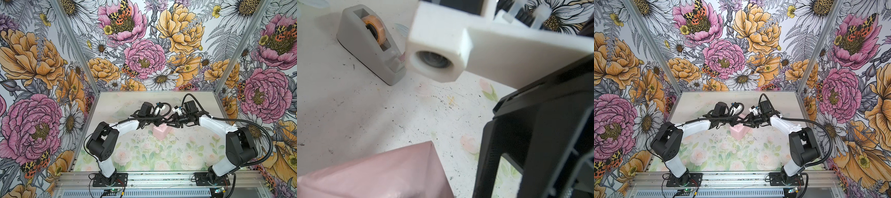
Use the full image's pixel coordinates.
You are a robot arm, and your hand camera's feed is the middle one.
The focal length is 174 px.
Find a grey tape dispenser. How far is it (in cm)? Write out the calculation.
Position in the image: (371, 43)
Endpoints: (358, 59), (386, 28)
Apparent size = √((386 - 358)² + (59 - 28)²) = 42 px
Actual size ≈ 6.5 cm
Depth = focal length · actual size / apparent size = 174 · 6.5 / 42 = 26.9 cm
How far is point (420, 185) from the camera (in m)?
0.101
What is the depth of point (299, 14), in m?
0.271
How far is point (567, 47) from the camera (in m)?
0.078
